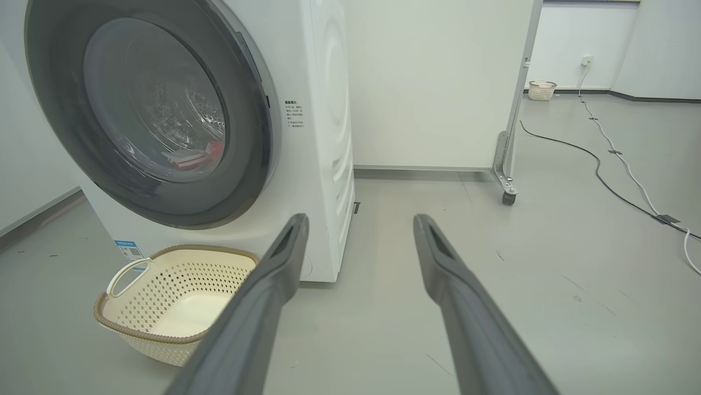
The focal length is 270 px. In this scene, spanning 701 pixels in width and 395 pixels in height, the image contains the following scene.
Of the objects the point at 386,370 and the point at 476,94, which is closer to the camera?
the point at 386,370

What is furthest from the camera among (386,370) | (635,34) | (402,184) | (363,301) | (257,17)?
(635,34)

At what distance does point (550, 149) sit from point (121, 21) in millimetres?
1721

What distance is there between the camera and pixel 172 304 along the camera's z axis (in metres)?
0.637

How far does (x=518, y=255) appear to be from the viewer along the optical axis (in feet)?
2.517

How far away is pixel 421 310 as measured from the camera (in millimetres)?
625

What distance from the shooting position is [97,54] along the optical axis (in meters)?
0.458

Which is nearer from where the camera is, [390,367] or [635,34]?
[390,367]

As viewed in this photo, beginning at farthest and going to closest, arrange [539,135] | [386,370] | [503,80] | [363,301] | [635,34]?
[635,34], [539,135], [503,80], [363,301], [386,370]

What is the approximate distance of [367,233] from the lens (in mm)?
870

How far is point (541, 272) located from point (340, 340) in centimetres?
55.4

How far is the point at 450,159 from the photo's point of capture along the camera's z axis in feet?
3.557

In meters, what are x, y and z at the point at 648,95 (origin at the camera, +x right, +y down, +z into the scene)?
(2.444, -0.805, 2.071)

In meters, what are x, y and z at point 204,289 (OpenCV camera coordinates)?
(-0.352, 0.234, 0.667)

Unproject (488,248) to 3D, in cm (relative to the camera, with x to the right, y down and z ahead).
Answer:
(41.6, 15.9, 79.6)

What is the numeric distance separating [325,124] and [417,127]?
0.610m

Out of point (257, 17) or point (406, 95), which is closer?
point (257, 17)

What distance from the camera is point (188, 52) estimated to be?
0.443m

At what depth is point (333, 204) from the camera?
2.000 feet

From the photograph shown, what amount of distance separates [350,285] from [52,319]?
2.436ft

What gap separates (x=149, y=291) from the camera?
0.591 meters

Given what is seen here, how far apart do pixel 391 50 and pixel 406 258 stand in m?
0.664

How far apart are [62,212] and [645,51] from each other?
3.864m
